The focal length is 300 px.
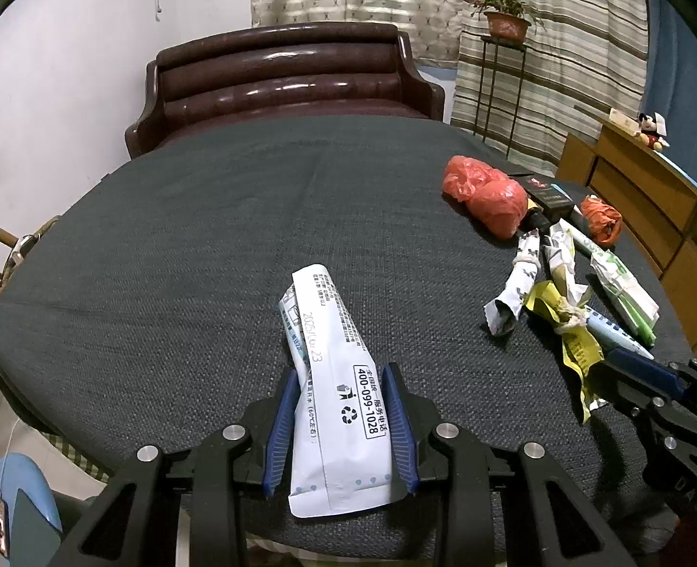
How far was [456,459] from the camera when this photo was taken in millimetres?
60

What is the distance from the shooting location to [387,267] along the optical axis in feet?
0.561

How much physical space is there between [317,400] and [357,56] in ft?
6.936

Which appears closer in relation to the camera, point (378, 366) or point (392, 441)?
point (392, 441)

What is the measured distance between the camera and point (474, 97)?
1.600 metres

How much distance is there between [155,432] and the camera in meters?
0.096

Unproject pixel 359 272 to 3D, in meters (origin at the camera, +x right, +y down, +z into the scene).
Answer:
(0.006, -0.006, 0.168)

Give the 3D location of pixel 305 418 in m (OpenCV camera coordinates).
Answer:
(-0.014, 0.043, 0.087)

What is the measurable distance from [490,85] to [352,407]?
208.4 centimetres

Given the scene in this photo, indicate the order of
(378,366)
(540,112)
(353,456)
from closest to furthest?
(353,456) → (378,366) → (540,112)

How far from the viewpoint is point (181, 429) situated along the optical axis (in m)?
0.100

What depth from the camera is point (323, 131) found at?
404mm

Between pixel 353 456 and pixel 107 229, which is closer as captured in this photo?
pixel 353 456

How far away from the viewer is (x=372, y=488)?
74 millimetres

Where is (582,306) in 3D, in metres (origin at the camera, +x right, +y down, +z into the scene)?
(0.139, 0.011, 0.135)

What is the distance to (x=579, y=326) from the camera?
0.387 feet

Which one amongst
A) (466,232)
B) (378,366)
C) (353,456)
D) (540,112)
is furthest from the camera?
(540,112)

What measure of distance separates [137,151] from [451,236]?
65.38 inches

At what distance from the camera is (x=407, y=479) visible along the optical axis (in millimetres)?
61

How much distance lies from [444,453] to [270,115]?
5.791 feet

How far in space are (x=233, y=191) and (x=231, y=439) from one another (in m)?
0.230

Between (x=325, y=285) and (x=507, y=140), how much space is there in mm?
2055
